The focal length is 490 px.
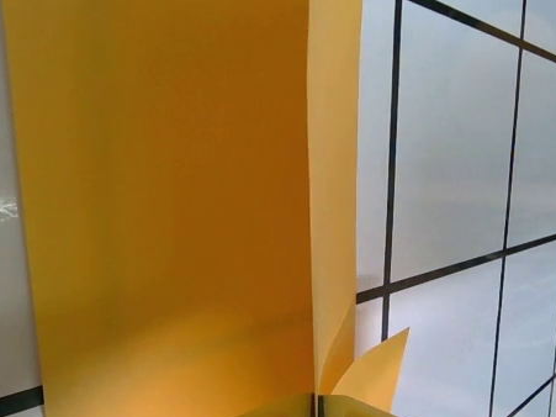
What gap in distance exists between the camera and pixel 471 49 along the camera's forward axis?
7.67 inches

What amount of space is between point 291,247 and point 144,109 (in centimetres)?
5.4

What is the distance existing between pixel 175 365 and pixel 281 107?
2.74 inches

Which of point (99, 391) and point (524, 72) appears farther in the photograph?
point (524, 72)

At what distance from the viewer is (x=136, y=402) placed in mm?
109

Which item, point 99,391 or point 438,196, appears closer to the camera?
point 99,391

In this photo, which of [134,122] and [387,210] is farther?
[387,210]

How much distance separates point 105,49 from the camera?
9.9cm

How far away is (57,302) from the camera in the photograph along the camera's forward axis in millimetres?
96

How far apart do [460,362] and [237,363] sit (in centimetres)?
13.3

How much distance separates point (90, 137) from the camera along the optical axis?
0.321ft

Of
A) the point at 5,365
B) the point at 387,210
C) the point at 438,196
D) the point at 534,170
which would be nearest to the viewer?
the point at 5,365

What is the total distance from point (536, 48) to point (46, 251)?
0.241 metres

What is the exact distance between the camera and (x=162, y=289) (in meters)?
0.110

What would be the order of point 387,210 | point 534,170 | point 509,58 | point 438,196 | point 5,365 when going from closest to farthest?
1. point 5,365
2. point 387,210
3. point 438,196
4. point 509,58
5. point 534,170

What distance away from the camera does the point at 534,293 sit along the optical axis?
271 millimetres

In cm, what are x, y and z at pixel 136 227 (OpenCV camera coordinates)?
(-3.0, 0.4, 10.5)

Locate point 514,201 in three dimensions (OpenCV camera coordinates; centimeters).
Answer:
(12.0, -0.4, 23.9)

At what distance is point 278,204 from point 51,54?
6.2 centimetres

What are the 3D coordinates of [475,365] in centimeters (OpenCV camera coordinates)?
(9.6, 7.6, 22.7)

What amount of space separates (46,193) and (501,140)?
0.643 ft

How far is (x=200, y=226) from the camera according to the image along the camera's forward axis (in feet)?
0.379

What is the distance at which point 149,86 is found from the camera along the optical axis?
0.345ft
